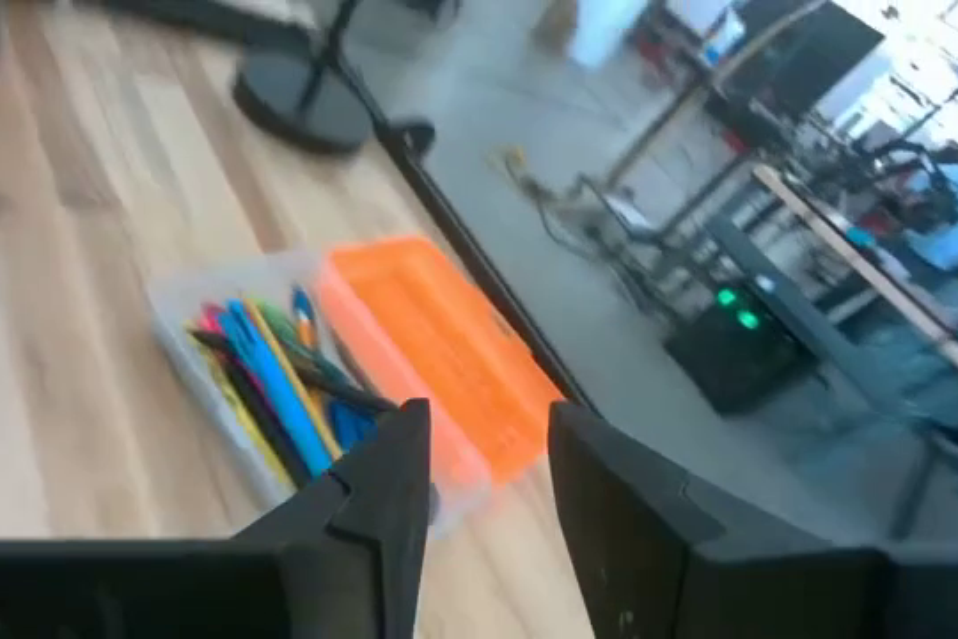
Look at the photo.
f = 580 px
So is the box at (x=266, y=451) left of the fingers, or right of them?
left
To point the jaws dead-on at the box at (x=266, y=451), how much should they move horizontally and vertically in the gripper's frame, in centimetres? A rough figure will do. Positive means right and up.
-10, -12
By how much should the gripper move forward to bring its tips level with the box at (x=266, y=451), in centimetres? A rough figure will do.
18
